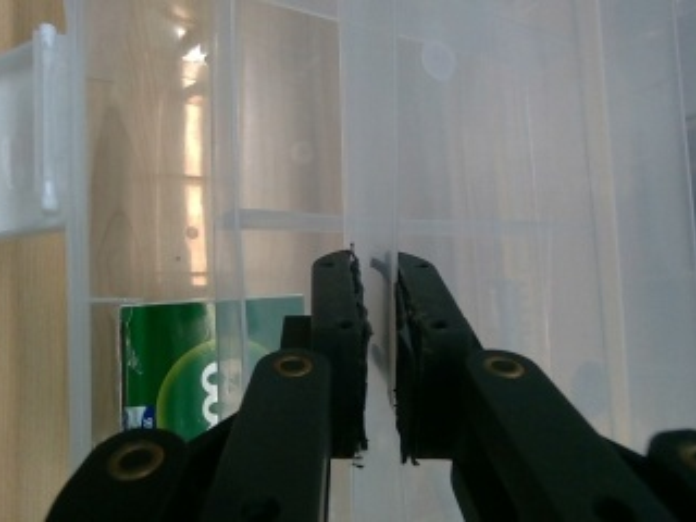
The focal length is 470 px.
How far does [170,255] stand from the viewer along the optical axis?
0.831 ft

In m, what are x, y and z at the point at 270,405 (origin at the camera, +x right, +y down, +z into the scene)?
(-0.010, 0.019, 0.063)

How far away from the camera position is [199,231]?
0.862 feet

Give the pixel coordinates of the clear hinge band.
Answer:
[368,131]

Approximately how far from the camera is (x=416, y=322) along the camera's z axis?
8.2 cm

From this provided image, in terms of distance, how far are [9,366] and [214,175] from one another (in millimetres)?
139

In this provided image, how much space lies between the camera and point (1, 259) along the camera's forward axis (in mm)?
214

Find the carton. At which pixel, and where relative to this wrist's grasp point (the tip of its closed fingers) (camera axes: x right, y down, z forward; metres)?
(194, 364), offset (-0.063, 0.033, 0.066)

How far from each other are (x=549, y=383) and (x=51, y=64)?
0.563 ft

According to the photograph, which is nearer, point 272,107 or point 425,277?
point 425,277

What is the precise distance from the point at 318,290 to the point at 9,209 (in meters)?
0.142

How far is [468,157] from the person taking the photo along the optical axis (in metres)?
0.212

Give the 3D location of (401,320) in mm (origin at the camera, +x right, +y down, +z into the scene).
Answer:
(10, 11, 91)

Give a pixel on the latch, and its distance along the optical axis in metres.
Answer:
[7,148], 0.174 metres

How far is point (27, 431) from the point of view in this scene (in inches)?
8.34

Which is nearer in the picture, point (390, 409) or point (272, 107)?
point (390, 409)

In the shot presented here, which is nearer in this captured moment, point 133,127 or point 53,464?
point 53,464

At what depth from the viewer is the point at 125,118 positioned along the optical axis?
9.79 inches

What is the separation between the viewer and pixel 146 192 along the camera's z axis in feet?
0.821

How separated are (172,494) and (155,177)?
23.2 cm
